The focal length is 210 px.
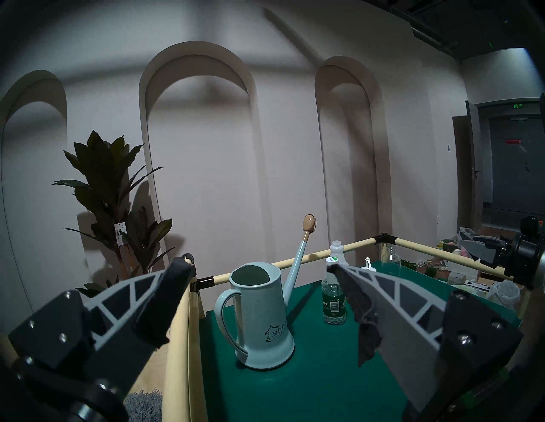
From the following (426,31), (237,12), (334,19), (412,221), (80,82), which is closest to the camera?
(80,82)

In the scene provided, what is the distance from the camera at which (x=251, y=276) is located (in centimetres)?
46.3

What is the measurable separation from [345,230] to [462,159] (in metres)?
2.537

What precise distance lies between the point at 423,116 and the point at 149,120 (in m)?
2.734

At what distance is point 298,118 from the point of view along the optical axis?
5.150 ft

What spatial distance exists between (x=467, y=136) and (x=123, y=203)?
4.498 metres

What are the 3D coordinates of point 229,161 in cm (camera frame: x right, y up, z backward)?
(-29.9, 37.9, -160.4)

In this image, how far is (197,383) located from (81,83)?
5.581 feet

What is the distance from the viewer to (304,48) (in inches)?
60.44

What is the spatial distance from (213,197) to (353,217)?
1.401m

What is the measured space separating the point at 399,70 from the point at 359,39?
58.2 cm

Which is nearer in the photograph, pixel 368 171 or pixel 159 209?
pixel 159 209

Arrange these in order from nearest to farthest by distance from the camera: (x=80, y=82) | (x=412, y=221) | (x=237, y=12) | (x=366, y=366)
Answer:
1. (x=366, y=366)
2. (x=80, y=82)
3. (x=237, y=12)
4. (x=412, y=221)

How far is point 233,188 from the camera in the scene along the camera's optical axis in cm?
163.3

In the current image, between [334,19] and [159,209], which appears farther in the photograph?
[334,19]

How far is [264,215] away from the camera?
66.75 inches

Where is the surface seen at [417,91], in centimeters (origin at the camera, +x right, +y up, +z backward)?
(169.3, 134.1, -202.8)

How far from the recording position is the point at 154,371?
440 millimetres

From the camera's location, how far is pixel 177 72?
140.6 centimetres

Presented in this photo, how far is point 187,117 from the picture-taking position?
1469mm

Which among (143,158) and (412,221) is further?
(412,221)

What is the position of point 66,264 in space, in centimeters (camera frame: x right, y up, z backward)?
(-146.5, -39.8, -123.7)

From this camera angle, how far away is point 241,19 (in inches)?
52.71
